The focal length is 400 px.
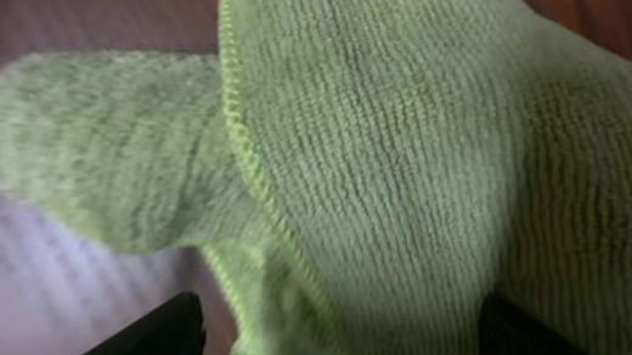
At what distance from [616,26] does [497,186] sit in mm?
82

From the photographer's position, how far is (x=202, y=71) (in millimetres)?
109

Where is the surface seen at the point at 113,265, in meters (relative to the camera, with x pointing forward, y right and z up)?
(0.127, -0.063, -0.028)

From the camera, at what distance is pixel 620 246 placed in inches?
3.44

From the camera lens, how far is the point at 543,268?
0.298 ft

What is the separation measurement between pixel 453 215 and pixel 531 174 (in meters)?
0.021

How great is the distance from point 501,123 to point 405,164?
25 millimetres

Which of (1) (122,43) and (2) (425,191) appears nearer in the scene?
(2) (425,191)

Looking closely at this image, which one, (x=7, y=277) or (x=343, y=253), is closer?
(x=343, y=253)

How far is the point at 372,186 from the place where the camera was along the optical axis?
90mm

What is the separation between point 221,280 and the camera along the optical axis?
0.119 metres

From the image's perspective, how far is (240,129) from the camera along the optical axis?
94 mm

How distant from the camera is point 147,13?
0.122 metres

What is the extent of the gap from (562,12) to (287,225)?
0.111 metres

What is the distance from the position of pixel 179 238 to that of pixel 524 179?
0.091 meters

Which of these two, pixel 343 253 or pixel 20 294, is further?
pixel 20 294

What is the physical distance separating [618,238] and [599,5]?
0.081 m

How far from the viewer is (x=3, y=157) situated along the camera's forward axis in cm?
10.6

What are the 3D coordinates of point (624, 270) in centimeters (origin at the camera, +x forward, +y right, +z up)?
(8.8, 7.2, -2.2)

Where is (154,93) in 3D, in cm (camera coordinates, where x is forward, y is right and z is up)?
(10.7, -4.3, 2.2)

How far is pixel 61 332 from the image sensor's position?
128 mm
